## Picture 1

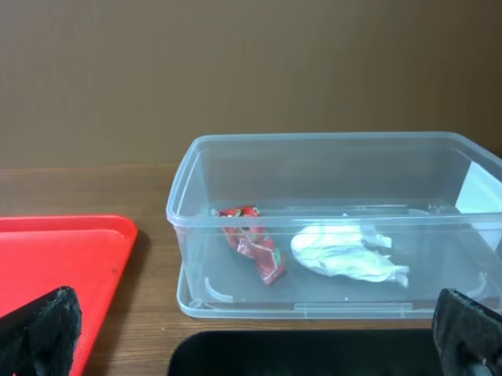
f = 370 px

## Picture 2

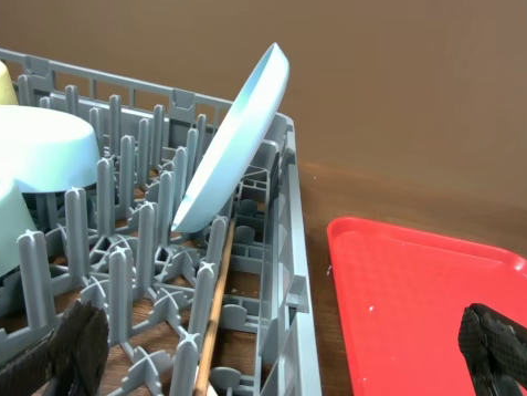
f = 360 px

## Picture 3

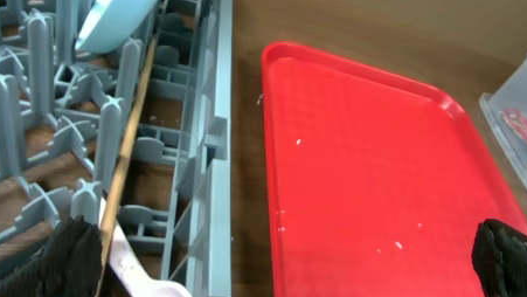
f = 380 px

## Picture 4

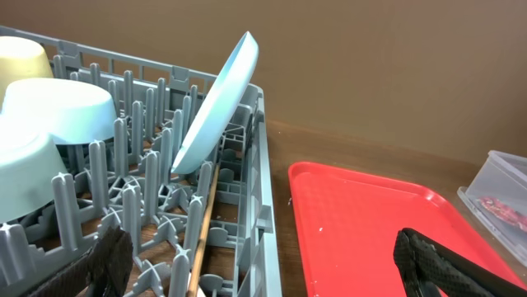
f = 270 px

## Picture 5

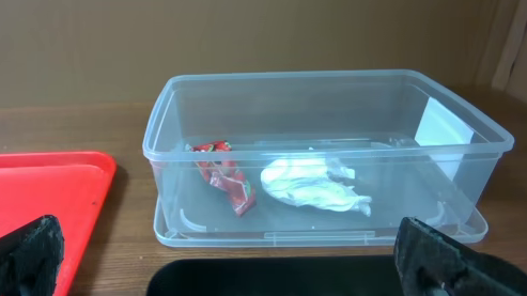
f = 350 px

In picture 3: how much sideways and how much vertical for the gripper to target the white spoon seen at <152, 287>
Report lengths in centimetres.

I'd say 5.9cm to the left and 7.3cm down.

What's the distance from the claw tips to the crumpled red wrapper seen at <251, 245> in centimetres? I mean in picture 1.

20.4cm.

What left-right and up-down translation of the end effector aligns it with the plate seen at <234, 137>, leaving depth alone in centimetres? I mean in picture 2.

The offset is 3.2cm to the left and 0.4cm up.

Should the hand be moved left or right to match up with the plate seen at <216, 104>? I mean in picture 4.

Left, that's it.

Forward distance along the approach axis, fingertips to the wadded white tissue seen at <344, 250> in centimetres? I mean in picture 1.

17.7cm more.

